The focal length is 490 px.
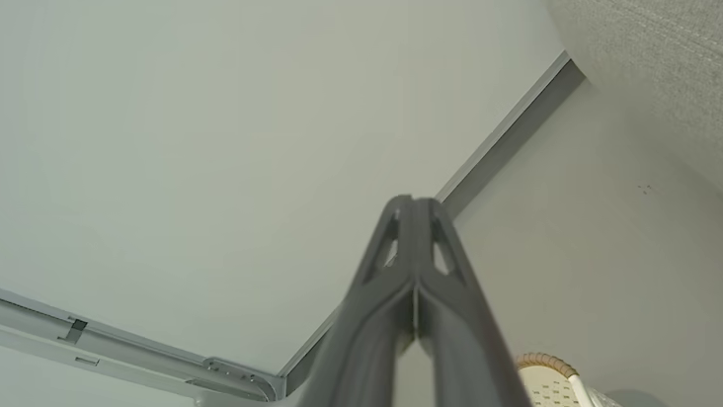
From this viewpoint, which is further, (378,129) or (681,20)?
(378,129)

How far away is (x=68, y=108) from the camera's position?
0.729 metres

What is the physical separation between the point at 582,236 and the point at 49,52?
2.561 feet

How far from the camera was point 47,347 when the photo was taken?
33.20 inches

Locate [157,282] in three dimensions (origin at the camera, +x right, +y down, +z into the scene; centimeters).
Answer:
(-37.4, 14.4, 92.7)

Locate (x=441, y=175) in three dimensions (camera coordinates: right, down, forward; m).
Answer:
(0.144, -0.050, 0.849)

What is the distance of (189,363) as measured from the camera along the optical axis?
1.042 m

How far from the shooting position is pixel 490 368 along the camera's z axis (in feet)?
0.217

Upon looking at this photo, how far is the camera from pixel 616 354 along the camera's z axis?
0.541 metres

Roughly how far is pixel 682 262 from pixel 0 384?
954mm

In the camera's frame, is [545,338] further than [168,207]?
No

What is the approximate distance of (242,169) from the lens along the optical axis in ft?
2.660

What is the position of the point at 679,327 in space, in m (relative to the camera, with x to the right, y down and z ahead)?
(0.335, 0.132, 0.492)

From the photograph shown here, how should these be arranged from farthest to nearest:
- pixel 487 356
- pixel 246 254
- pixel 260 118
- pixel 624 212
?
1. pixel 246 254
2. pixel 260 118
3. pixel 624 212
4. pixel 487 356

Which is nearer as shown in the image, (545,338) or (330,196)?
(545,338)

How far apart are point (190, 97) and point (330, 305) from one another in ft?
1.601

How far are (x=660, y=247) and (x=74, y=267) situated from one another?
0.925 meters

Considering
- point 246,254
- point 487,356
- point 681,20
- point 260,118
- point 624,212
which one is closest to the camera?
point 487,356

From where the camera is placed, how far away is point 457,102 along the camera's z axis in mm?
771

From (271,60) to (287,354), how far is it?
0.643 metres

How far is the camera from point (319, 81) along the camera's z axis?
73.5 centimetres

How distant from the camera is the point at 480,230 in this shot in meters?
0.847
